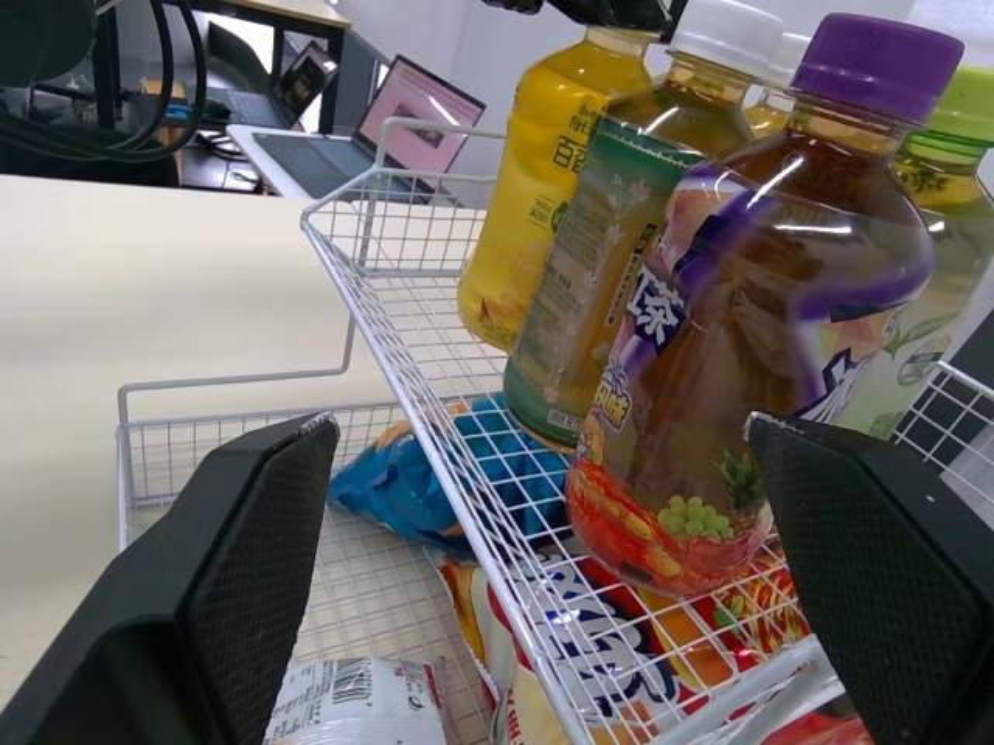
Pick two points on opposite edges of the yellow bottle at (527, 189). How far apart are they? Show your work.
Physical span ≈ 13.9 cm
Opposite edges: (461, 318), (612, 29)
Span in pixels = √((612 − 461)² + (318 − 29)²) = 326 px
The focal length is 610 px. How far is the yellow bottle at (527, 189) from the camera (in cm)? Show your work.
Depth = focal length × physical span ÷ span in pixels = 610 × 13.9 ÷ 326 = 26.0 cm
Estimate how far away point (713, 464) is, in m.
0.157
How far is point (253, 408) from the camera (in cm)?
41.4
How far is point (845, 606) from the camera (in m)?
0.076
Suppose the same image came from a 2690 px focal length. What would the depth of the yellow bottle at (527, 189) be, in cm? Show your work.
Depth = focal length × physical span ÷ span in pixels = 2690 × 13.9 ÷ 326 = 114.7 cm
